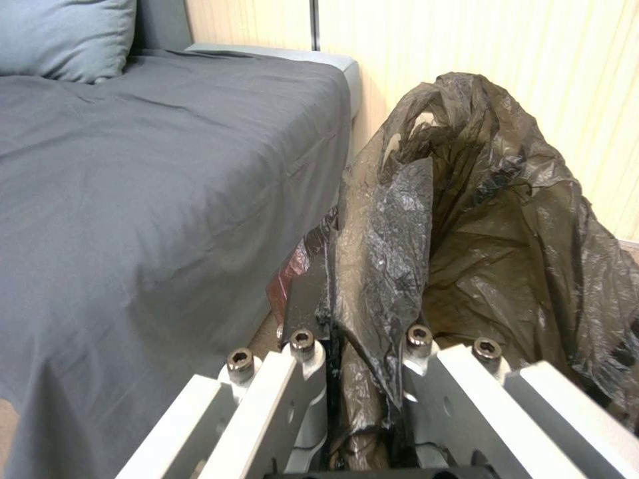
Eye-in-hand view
Straight-line distance, the spot at (385, 185) to the spot at (257, 79) in meters? Reply in plain English. 0.610 metres
Tell which is farther away: the spot at (385, 185) or the spot at (216, 42). Reply in plain English. the spot at (216, 42)
Which is more close to camera, the spot at (257, 79) or the spot at (364, 301)? Reply in plain English. The spot at (364, 301) is nearer the lens.
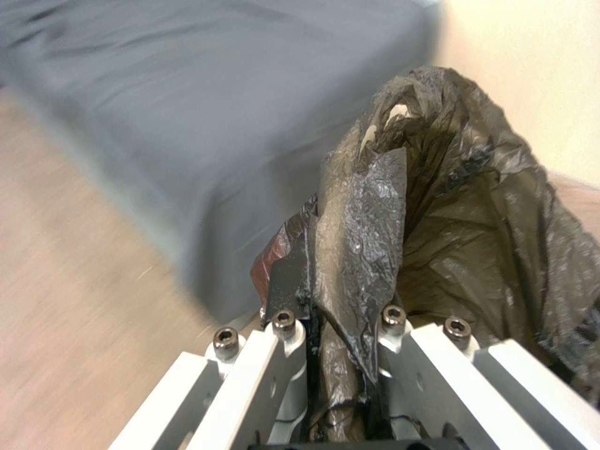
Straight-line distance, the spot at (452, 151) to the spot at (255, 135) in meters? Reply in plain English. 0.269 metres
Tell which is farther away: the spot at (212, 127) or the spot at (207, 47). Reply in plain English. the spot at (207, 47)
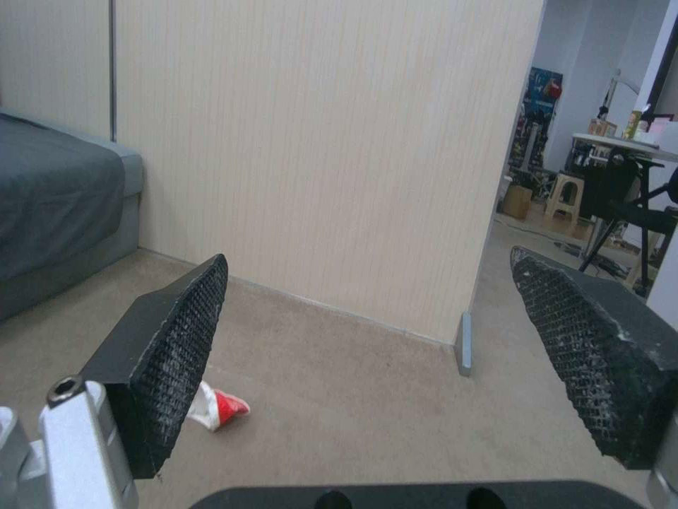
Straight-line distance, the spot at (315, 176) to the spot at (231, 386) in meters? Reply in plain English. 0.558 metres
Tell which is farther away: the spot at (231, 386) or the spot at (217, 147). Reply in plain English. the spot at (217, 147)
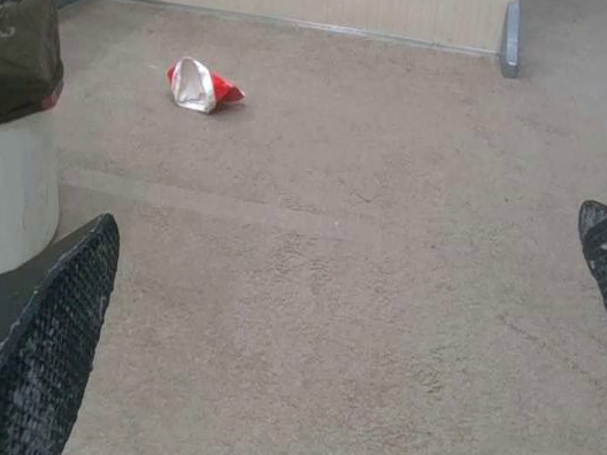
Straight-line distance, the spot at (292, 299) to the spot at (219, 33) in meters? Reply in plain English. 0.882 metres
Tell which is farther away: the spot at (477, 401) or the spot at (292, 299). Reply in plain English. the spot at (292, 299)
